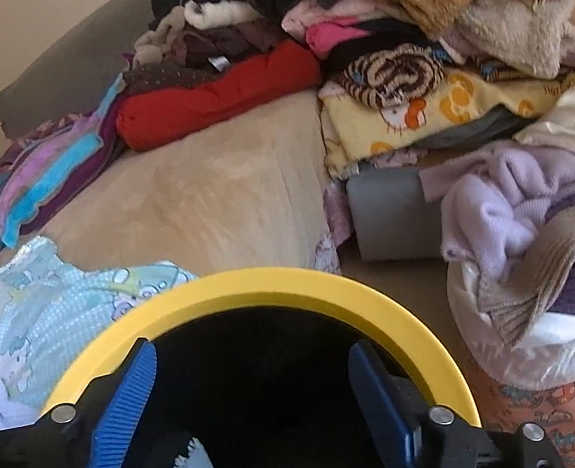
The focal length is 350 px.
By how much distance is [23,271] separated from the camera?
1.540ft

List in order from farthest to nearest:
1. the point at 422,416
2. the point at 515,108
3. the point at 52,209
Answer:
the point at 52,209 → the point at 515,108 → the point at 422,416

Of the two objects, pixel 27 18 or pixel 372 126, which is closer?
pixel 372 126

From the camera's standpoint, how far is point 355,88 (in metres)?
0.669

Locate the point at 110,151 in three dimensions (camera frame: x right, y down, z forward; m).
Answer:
(-0.467, -0.230, 0.813)

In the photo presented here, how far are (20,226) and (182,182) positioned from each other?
0.457 metres

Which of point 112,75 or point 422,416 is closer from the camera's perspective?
point 422,416

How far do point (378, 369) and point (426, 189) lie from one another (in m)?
0.630

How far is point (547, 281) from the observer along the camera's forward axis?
28.3 centimetres

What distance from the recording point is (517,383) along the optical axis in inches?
12.08

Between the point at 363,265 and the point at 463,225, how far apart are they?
0.445 metres

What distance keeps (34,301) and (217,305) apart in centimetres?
31.3

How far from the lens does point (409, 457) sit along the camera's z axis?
61 millimetres

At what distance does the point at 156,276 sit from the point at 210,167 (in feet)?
0.806

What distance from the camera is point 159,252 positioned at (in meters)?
0.393

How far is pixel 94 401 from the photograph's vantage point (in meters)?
0.071

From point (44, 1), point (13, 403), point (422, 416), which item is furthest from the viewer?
point (44, 1)

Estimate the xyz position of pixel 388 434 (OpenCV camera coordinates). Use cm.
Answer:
(2.7, 4.9, 7.3)

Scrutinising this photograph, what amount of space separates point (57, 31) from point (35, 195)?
1.559 m

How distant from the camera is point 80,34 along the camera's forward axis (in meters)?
1.285

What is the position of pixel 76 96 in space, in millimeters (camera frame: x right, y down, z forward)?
(-1071, -747, 1442)

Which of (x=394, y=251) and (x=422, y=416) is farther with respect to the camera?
(x=394, y=251)

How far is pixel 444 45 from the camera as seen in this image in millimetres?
585
